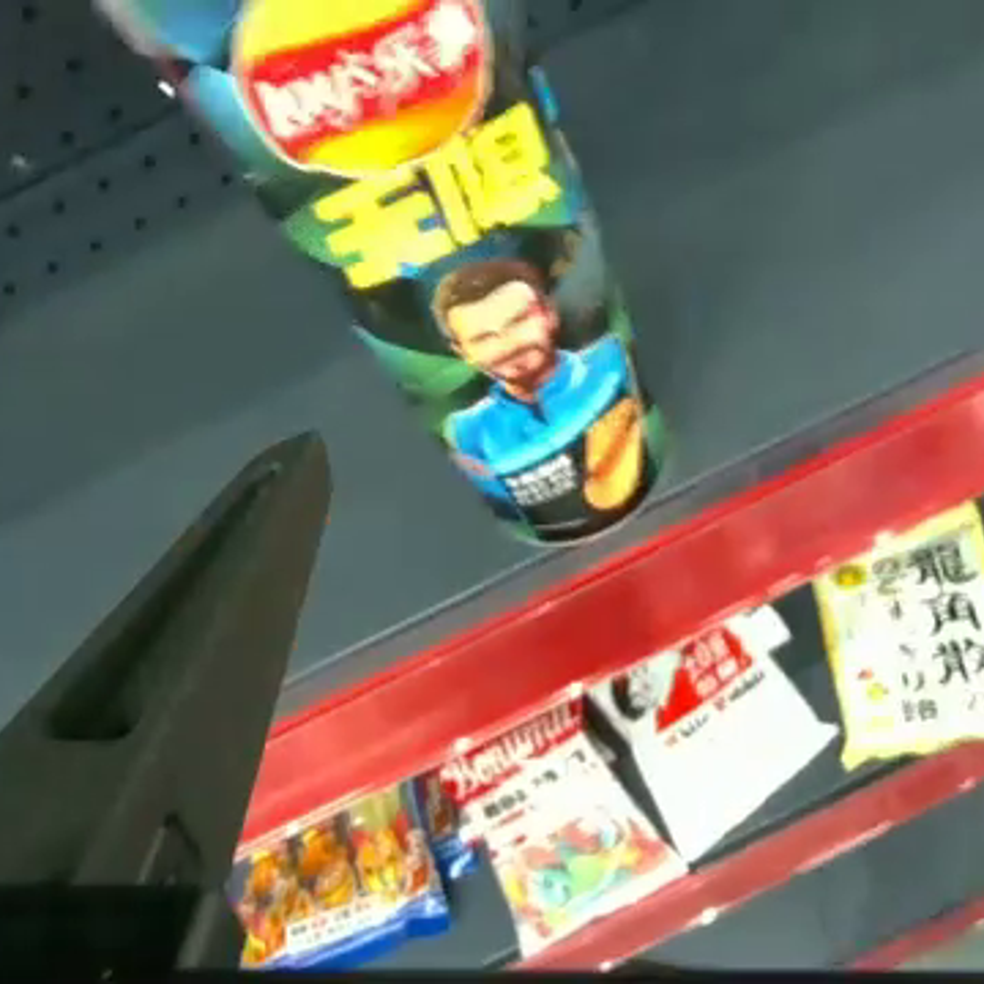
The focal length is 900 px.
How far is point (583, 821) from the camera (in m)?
0.630
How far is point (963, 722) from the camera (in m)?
0.602
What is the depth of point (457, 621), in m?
0.283
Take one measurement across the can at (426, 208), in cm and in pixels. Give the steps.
Real size: about 5.9 cm
Opposite edges: (338, 277), (554, 110)
Size in the image = sqrt((554 - 338)^2 + (277 - 110)^2) = 273 px
